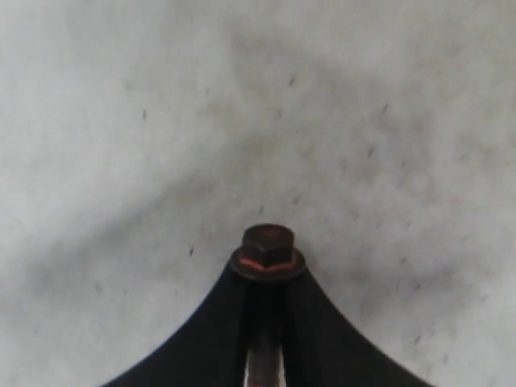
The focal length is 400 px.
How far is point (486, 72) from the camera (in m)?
0.13
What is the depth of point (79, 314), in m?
0.12
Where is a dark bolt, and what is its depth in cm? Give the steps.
Location: (268, 243)
Opposite edges: (242, 247), (293, 247)
Size in the image = 293 - 242 = 51 px
Actual size ≈ 1.3 cm
Depth = focal length · actual size / size in the image = 400 · 1.3 / 51 = 10.2 cm
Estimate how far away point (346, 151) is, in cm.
12.6
